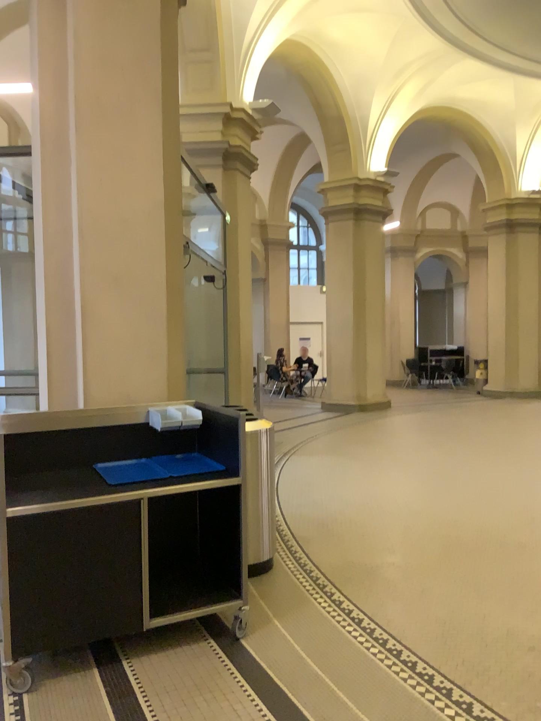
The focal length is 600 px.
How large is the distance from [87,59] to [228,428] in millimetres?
2352

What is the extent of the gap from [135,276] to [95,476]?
1261mm

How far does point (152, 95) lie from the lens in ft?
12.4

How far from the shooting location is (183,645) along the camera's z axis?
3080 mm

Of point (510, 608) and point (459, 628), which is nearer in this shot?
point (459, 628)

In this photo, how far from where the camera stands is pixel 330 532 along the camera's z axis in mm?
4715

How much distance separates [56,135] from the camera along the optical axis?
3723mm

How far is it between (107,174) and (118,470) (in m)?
1.78

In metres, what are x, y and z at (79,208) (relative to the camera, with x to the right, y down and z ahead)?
(-1.18, -0.92, 3.69)

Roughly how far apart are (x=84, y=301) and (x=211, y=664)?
7.13 ft

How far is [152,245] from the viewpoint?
12.5 feet

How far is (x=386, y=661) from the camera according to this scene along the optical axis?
2.91 meters

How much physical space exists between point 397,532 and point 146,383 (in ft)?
7.56

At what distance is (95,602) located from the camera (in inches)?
114

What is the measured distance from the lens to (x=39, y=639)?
2.79 m

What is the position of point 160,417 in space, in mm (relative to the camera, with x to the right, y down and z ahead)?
(-671, 354, 3641)

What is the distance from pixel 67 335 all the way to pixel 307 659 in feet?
7.67

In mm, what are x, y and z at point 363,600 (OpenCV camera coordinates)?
(545, 1434, 3574)

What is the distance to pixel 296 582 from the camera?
384cm

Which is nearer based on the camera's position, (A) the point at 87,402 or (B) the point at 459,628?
(B) the point at 459,628
